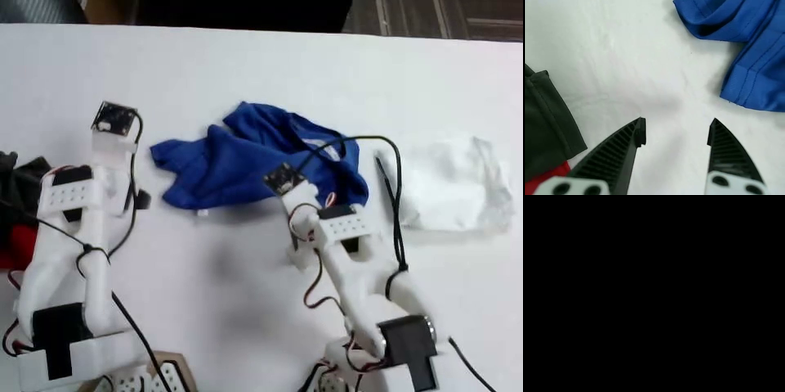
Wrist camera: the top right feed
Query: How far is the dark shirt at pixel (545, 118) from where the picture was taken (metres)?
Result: 0.155 metres.
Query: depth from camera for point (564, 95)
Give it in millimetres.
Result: 173 millimetres.
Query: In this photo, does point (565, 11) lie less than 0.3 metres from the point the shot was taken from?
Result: Yes.
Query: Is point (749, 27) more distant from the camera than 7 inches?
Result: No.
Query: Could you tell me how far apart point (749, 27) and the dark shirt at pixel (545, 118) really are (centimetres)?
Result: 17.2 centimetres.
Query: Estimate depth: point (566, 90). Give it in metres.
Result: 0.172 metres.
